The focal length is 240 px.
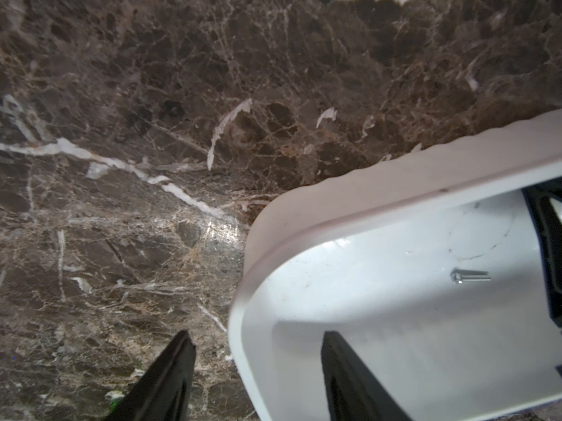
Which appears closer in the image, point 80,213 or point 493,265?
point 80,213

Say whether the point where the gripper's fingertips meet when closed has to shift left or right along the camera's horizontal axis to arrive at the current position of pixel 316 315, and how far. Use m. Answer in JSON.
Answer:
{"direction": "right", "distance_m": 0.036}

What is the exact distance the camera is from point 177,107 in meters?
0.12

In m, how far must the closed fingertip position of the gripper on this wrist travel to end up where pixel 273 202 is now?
0.07

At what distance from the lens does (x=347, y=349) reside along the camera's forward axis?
0.282ft

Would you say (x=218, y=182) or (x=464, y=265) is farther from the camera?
(x=464, y=265)

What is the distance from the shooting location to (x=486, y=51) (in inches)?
5.26

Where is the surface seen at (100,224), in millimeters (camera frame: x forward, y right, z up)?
(131, -108, -8)

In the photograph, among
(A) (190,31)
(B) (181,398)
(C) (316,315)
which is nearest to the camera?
(B) (181,398)

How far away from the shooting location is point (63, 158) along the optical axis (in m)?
0.11

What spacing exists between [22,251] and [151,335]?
0.10 metres

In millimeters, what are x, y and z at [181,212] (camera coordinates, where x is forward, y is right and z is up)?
(138, -61, -1)

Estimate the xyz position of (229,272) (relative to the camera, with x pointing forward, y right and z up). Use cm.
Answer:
(16.2, -3.7, -4.0)

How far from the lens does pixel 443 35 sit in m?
0.13

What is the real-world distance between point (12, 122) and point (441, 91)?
0.22 metres

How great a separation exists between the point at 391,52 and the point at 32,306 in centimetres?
26.4

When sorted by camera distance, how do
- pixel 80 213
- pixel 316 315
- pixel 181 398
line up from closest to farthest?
pixel 181 398, pixel 80 213, pixel 316 315

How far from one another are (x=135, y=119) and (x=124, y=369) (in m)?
0.19

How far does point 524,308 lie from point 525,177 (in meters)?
0.17

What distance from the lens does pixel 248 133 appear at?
12.7 centimetres

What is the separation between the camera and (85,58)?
0.10 m

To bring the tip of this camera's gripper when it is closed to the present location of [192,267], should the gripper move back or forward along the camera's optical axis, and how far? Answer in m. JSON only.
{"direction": "forward", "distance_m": 0.060}

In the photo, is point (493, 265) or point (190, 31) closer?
point (190, 31)

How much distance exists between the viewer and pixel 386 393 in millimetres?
70

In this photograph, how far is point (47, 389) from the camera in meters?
0.18

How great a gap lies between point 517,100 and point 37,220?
28.4 cm

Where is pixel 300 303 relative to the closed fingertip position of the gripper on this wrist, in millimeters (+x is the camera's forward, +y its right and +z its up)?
(88, 23, -16)
